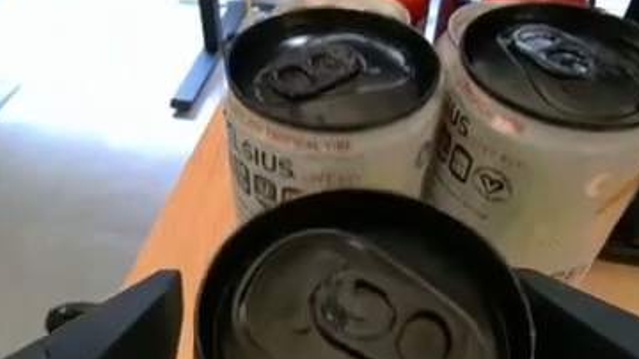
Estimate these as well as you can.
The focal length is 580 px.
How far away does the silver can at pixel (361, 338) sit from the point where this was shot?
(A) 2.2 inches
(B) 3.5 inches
B
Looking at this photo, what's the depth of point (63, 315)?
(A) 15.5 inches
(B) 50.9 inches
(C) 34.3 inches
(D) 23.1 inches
A
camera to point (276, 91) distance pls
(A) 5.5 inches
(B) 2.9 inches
A
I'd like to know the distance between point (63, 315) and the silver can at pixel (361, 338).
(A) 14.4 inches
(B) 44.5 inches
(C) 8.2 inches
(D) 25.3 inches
A
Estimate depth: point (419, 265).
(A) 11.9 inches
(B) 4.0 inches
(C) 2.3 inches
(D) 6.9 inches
B
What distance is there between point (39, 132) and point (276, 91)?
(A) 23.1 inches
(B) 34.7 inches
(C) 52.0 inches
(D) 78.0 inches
D
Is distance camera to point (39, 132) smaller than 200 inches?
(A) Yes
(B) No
A
